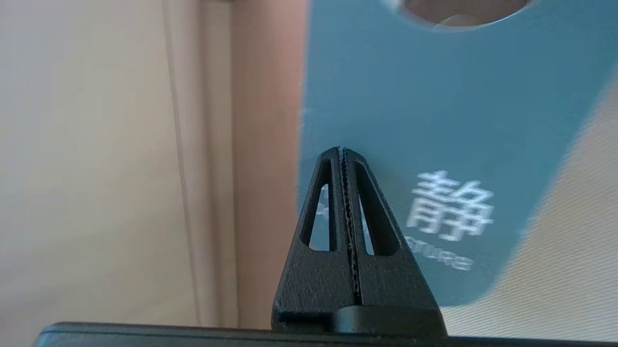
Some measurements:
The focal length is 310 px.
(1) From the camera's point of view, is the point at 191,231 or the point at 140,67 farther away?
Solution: the point at 191,231
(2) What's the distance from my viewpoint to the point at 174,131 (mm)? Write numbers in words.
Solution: four hundred thirteen millimetres
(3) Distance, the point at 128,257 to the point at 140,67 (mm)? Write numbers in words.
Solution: two hundred forty-nine millimetres
